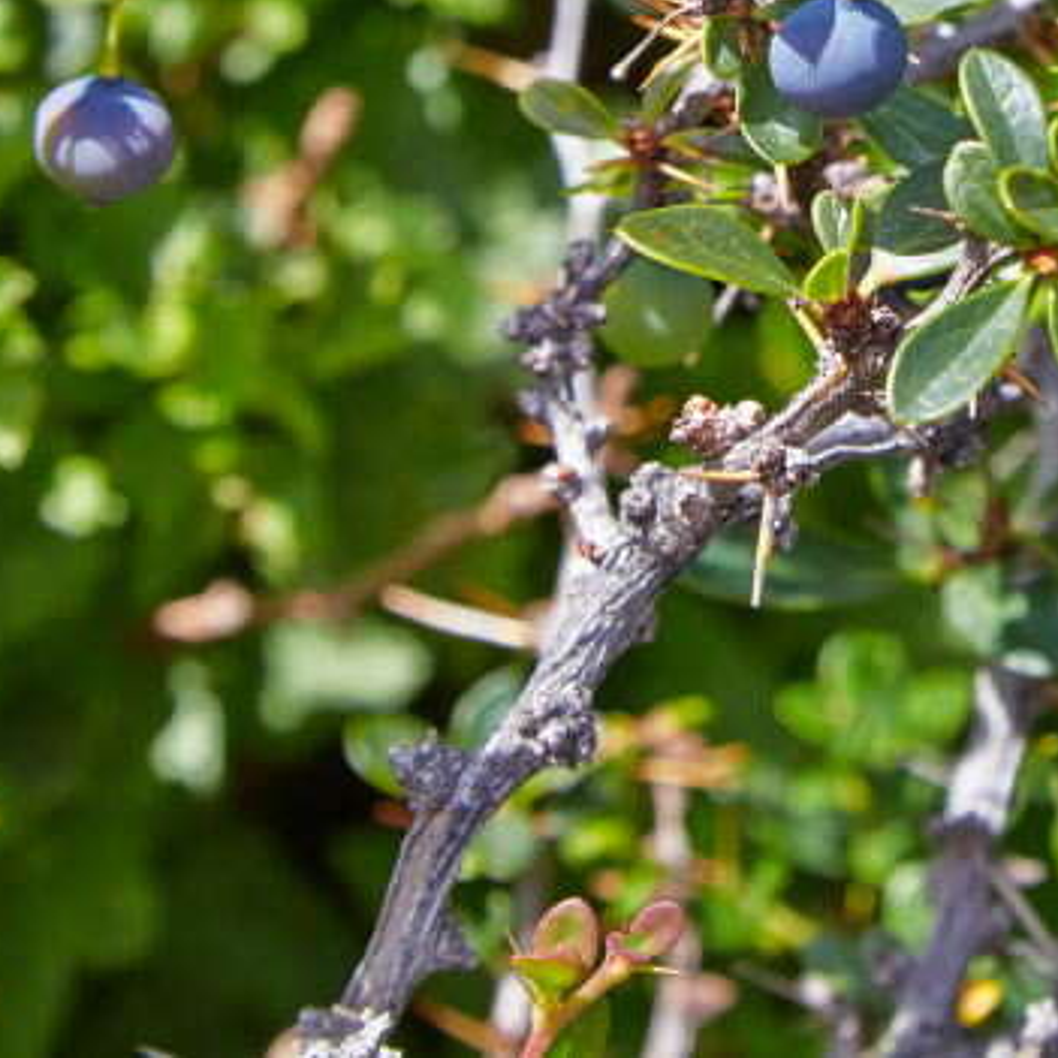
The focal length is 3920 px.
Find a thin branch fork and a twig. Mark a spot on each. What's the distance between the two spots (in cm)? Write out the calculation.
Thin branch fork: at (583, 670), depth ≈ 24.8 cm
Twig: at (966, 860), depth ≈ 29.7 cm
Difference in the image plane ≈ 3.4 cm
Depth difference = 29.7 - 24.8 = 4.9 cm
Straight-line distance = √(difference in the image plane² + depth difference²) = √(3.4² + 4.9²) = 6.0 cm
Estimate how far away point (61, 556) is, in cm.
35.1
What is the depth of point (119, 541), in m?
0.36
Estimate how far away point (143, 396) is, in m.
0.36
